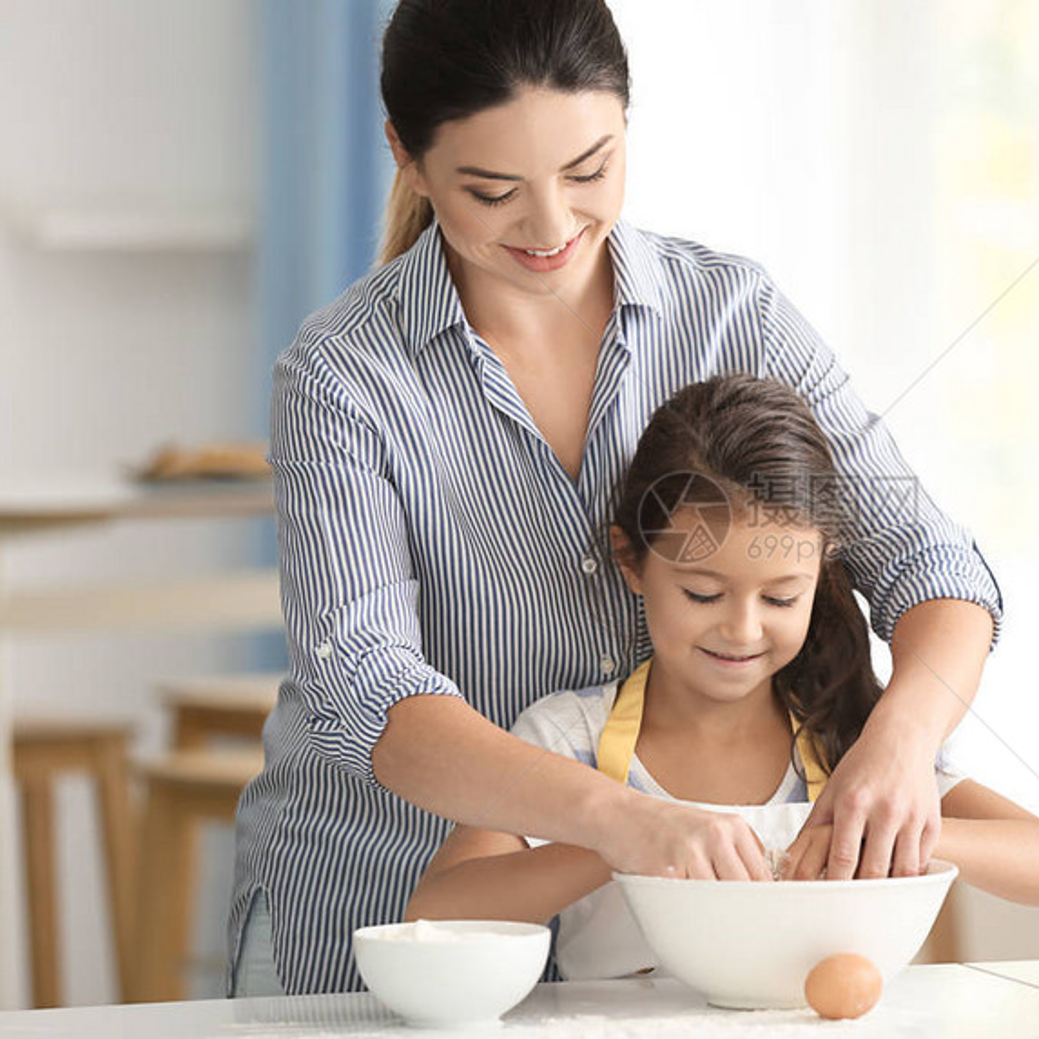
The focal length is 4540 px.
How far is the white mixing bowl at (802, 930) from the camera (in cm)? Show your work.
Edges: (614, 883), (956, 872)
Physical span ≈ 24.2 cm
Apparent span = √((956 - 614)² + (883 - 872)²) = 342 px
Depth = focal length × physical span / apparent span = 4540 × 24.2 / 342 = 321.3 cm
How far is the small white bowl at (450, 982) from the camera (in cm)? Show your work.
Edges: (355, 964), (547, 964)
Physical span ≈ 13.5 cm
Apparent span = 547 - 355 = 192 px
Depth = focal length × physical span / apparent span = 4540 × 13.5 / 192 = 319.2 cm
